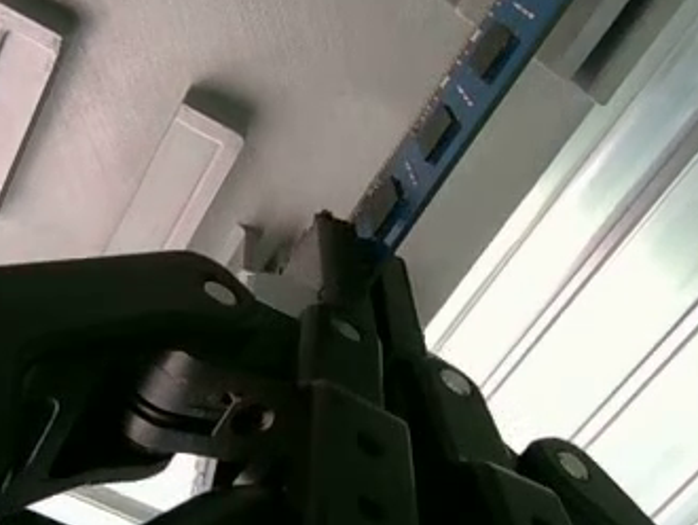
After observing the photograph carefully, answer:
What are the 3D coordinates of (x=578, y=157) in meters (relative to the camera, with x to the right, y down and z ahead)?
(0.060, -0.027, 0.230)

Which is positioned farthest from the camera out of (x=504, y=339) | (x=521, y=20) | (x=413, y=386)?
(x=504, y=339)

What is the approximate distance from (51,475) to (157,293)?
26 millimetres

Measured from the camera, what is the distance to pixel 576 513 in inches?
4.43

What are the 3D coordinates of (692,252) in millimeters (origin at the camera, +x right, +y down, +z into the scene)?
(97, -2, 245)

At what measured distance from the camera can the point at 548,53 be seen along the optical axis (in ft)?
0.645

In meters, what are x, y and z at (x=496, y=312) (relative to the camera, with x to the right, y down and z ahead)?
(0.043, 0.015, 0.249)

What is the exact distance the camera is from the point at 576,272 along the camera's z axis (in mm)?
245

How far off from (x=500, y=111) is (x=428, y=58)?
0.91 inches

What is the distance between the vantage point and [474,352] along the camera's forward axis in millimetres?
255

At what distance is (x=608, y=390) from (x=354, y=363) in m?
0.173

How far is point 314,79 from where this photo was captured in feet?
0.690

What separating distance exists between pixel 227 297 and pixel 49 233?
0.128m

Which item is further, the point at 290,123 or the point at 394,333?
the point at 290,123

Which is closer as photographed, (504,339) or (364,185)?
(364,185)

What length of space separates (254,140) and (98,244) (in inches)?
2.07

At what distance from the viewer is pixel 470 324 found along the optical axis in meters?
0.251

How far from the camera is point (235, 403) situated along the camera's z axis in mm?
106

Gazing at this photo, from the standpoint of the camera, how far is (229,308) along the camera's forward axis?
0.111 metres

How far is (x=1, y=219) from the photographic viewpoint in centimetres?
22.1

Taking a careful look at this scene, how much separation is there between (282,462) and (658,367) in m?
0.198

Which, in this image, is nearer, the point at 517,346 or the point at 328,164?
the point at 328,164

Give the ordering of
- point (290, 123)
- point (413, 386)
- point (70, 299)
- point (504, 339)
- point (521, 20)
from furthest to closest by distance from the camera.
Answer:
1. point (504, 339)
2. point (290, 123)
3. point (521, 20)
4. point (413, 386)
5. point (70, 299)
